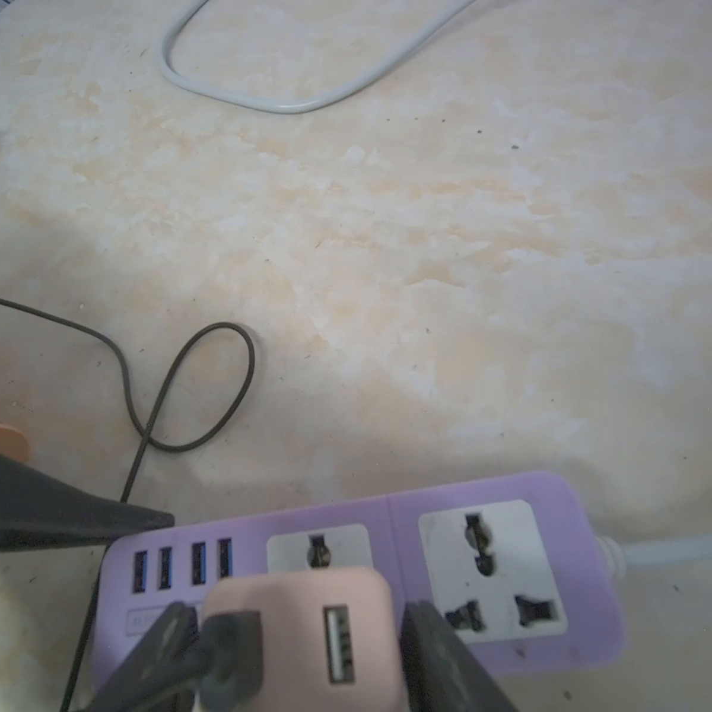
Sideways distance, fingertips to the pink plug adapter at (330,639) (cm)?
Right by 0.6 cm.
How far forward must the end effector still travel before its fingertips draw level with the lavender power strip at (515,579) (cm)?
1.0 cm.
How far do the fingertips need to slide left or right to match up with the lavender power strip at (515,579) (cm)?
Right by 5.7 cm.
What is the depth value of the pink plug adapter at (330,639) (cm)?
8.0 cm.
